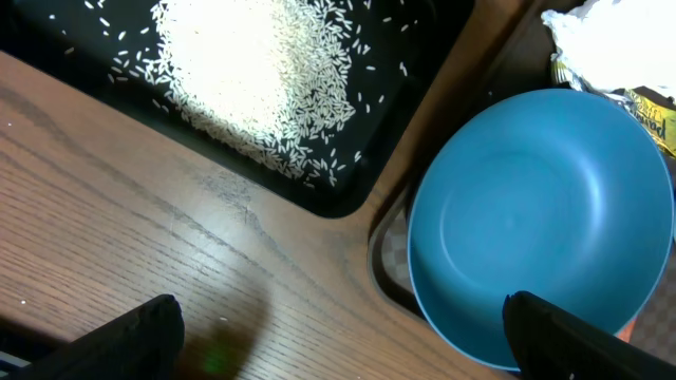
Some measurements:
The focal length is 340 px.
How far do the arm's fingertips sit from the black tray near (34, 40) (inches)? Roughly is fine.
11 inches
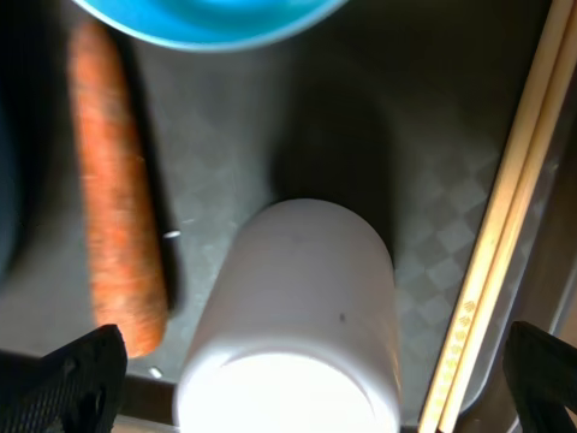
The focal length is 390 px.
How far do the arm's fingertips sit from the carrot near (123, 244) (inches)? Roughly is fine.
4 inches
